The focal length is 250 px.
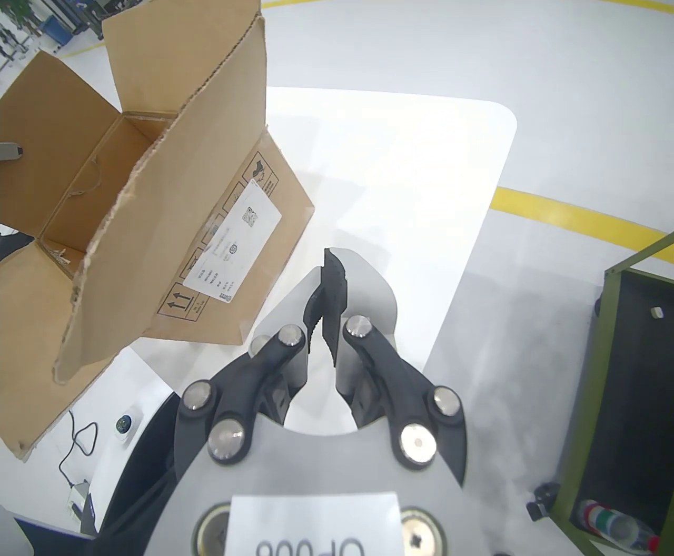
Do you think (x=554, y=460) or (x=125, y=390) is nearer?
(x=554, y=460)

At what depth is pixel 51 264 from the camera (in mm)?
303

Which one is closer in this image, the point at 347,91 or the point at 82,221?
the point at 82,221

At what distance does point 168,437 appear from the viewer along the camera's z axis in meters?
0.720

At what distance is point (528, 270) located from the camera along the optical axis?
808mm

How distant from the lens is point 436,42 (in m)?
1.262

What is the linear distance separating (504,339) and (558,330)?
161mm

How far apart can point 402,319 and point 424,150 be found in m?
0.251

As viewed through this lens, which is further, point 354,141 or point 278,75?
point 278,75

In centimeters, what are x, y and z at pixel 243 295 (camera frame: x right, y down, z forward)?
(-10.1, 3.0, 31.5)

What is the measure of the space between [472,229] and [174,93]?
0.416 meters

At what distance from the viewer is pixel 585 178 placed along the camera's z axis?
833mm

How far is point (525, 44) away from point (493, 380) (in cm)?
155.4

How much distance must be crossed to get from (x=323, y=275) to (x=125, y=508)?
38.62 inches

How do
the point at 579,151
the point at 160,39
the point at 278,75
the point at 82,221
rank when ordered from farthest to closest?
the point at 278,75, the point at 579,151, the point at 82,221, the point at 160,39

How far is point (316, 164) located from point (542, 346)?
0.856 m

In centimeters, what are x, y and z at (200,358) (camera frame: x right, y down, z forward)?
(-18.7, 13.3, 38.2)

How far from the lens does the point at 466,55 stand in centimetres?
117.3

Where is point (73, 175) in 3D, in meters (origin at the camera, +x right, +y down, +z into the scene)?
(-0.377, -0.145, 0.361)

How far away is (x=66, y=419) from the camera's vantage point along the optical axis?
3.896 feet

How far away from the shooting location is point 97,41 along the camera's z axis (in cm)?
309.0

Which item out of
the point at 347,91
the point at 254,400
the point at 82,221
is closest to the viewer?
the point at 254,400

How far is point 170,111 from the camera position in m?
0.334
